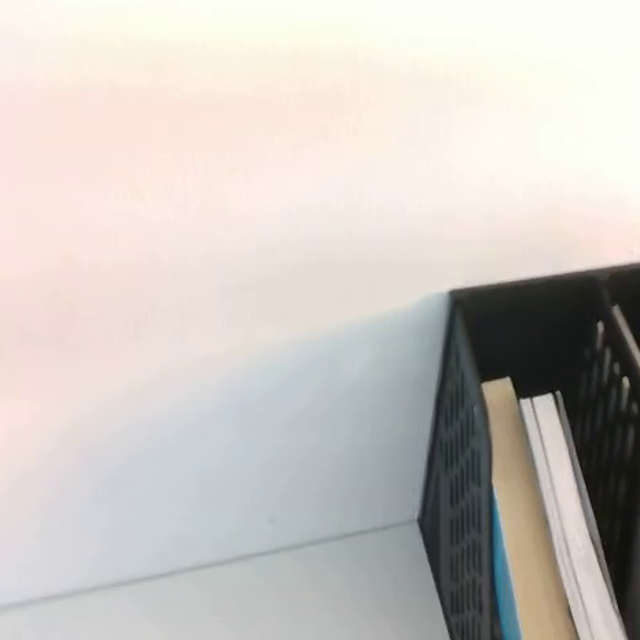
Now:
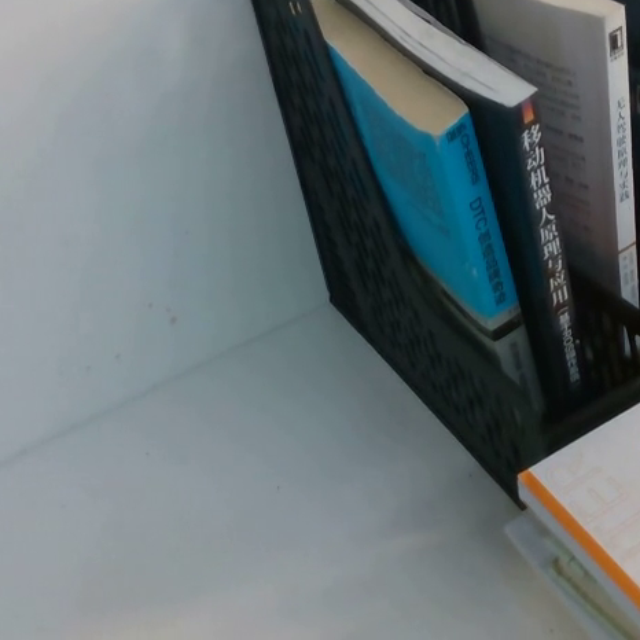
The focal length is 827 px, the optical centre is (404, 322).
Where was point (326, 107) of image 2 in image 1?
[472, 496]
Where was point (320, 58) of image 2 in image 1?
[482, 485]
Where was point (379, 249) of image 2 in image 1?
[472, 602]
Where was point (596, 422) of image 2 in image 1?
out of view
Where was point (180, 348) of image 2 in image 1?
[271, 536]
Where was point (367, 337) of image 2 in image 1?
[436, 588]
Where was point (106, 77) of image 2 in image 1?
[292, 374]
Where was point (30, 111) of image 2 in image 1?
[217, 389]
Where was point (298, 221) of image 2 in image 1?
[414, 472]
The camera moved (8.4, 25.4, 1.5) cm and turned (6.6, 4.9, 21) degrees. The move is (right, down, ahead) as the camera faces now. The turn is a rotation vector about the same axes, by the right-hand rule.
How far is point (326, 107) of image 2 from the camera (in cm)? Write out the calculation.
In image 1: (472, 496)
Lens distortion: small
With the camera's turn undone = (472, 496) rotated by (-6.6, -4.9, -21) degrees = (480, 570)
Disparity in y = 570 - 107 = 463 px
Pixels from centre = 570 - 322 = 248 px
Depth = (focal length * move down - pixels from centre * move ahead) / disparity = (827 * 25.4 - 248 * 1.5) / 463 = (21005.8 - 372) / 463 = 20633.8 / 463 = 44.6 cm
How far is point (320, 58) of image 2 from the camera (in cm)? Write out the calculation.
In image 1: (482, 485)
Lens distortion: small
With the camera's turn undone = (482, 485) rotated by (-6.6, -4.9, -21) degrees = (485, 556)
Disparity in y = 556 - 58 = 498 px
Pixels from centre = 556 - 322 = 234 px
Depth = (focal length * move down - pixels from centre * move ahead) / disparity = (827 * 25.4 - 234 * 1.5) / 498 = (21005.8 - 351) / 498 = 20654.8 / 498 = 41.5 cm
